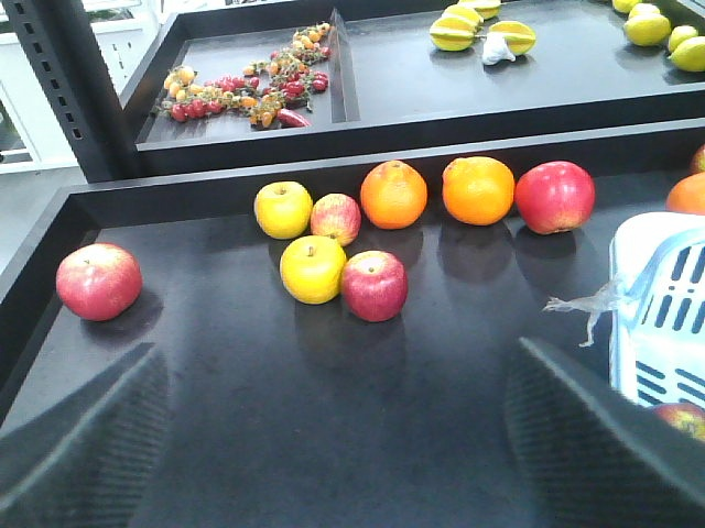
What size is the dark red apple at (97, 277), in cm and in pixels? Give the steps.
True size: about 9.2 cm
Endpoints: (78, 248), (121, 312)
Size in pixels = sqrt((121 - 78)^2 + (312 - 248)^2) = 77 px
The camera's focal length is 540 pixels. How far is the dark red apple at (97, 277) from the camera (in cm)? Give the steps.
Depth = focal length * true size / size in pixels = 540 * 9.2 / 77 = 64.5 cm
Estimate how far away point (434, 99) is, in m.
1.04
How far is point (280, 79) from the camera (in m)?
1.11
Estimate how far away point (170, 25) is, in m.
1.32
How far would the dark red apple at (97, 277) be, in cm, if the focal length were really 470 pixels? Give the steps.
Depth = focal length * true size / size in pixels = 470 * 9.2 / 77 = 56.2 cm
